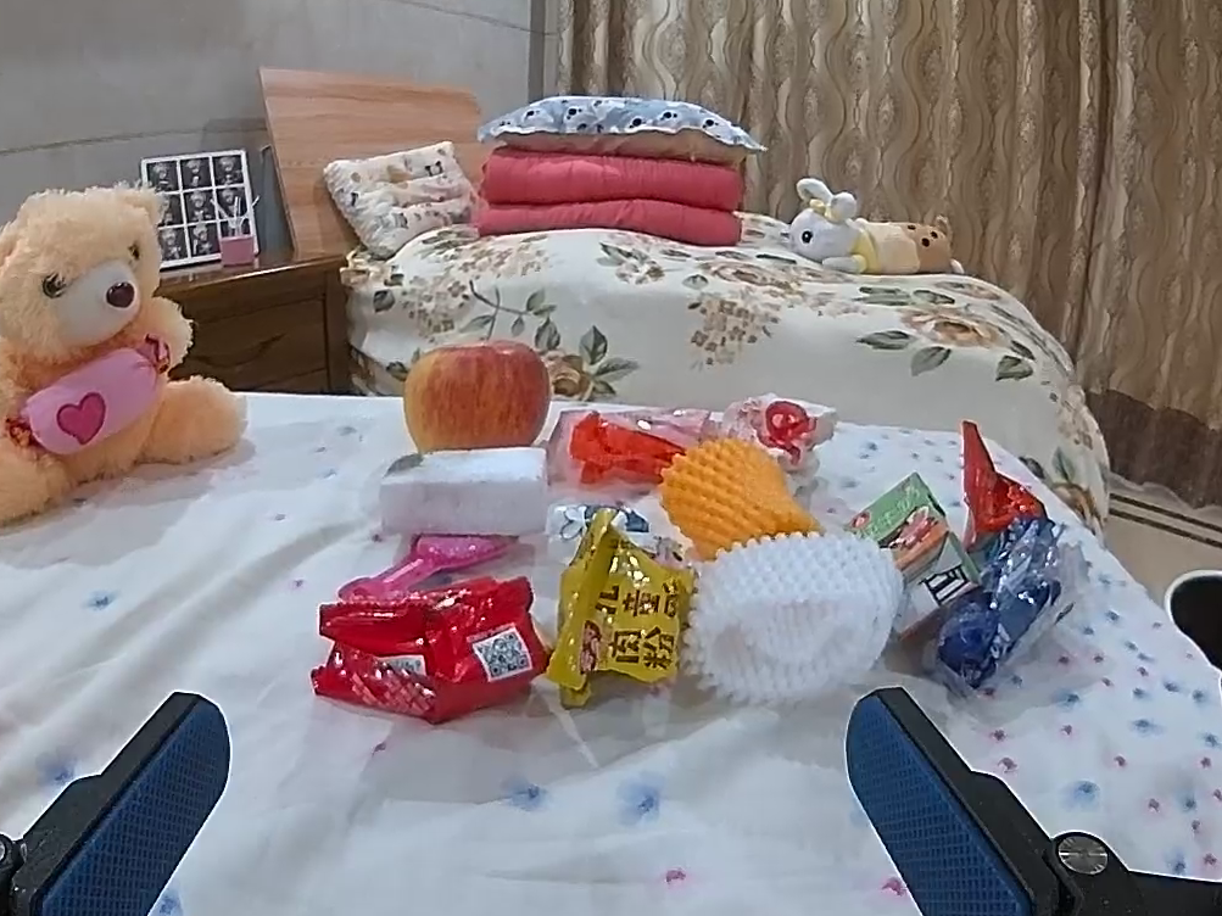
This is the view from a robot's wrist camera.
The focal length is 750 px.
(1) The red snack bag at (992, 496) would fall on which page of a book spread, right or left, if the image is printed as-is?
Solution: right
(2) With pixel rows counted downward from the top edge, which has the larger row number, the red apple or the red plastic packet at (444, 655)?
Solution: the red plastic packet
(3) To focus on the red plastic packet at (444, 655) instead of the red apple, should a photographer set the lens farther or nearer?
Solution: nearer
